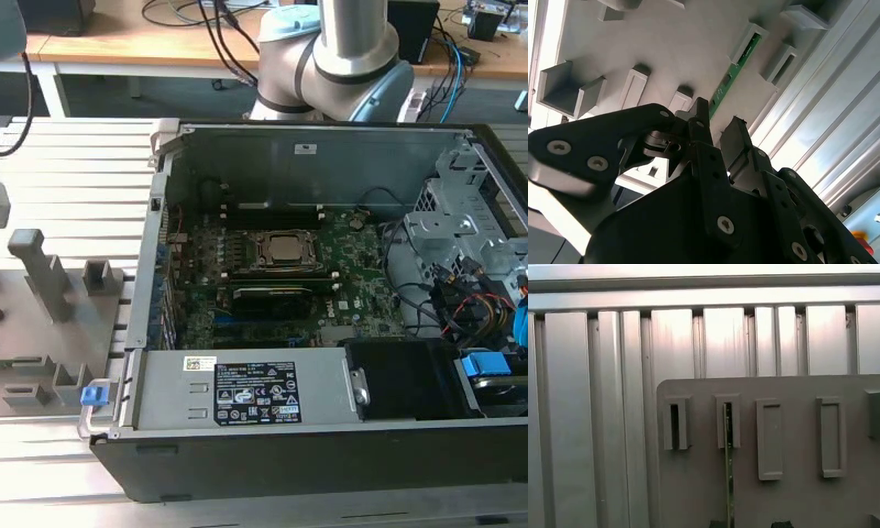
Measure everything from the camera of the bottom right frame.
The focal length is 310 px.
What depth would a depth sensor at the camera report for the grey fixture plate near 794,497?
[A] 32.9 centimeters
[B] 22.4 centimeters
[B]
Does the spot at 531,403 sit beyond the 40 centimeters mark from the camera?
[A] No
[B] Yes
[A]
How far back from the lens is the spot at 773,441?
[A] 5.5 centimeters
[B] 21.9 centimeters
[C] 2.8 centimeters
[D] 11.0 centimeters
[B]
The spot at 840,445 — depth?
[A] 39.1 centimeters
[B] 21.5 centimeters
[B]
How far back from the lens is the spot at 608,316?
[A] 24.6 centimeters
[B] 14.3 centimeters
[A]
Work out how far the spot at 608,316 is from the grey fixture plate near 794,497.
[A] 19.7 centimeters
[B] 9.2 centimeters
[A]
